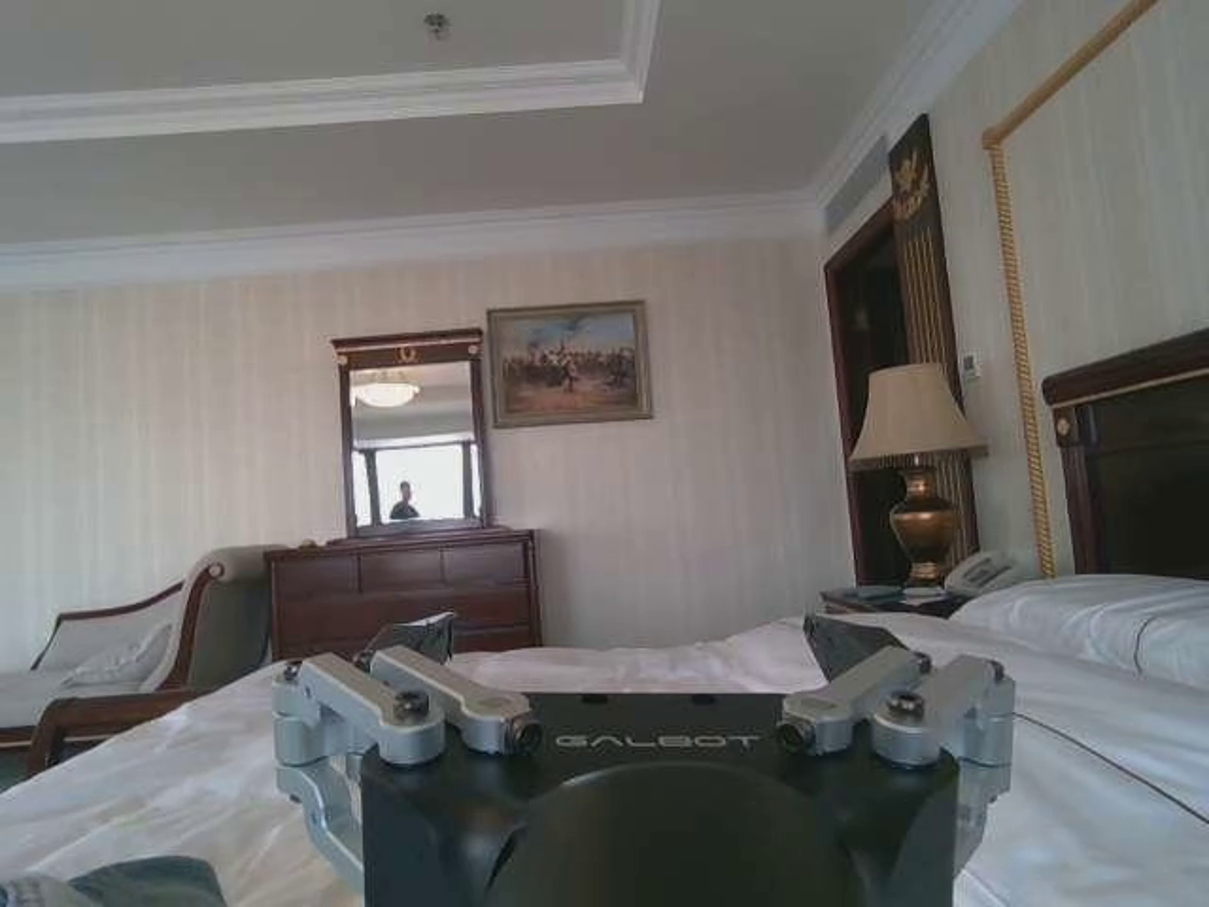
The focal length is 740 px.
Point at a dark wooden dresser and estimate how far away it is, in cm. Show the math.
Position in the image: (337, 590)
Edge pixels: (273, 602), (537, 586)
Span in the image = sqrt((537 - 273)^2 + (602 - 586)^2) = 264 px
Actual span ≈ 110.2 cm
Distance = focal length * actual span / span in the image = 740 * 110.2 / 264 = 308.9 cm
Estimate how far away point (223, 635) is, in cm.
302.8
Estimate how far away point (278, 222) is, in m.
3.540
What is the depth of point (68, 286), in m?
3.608
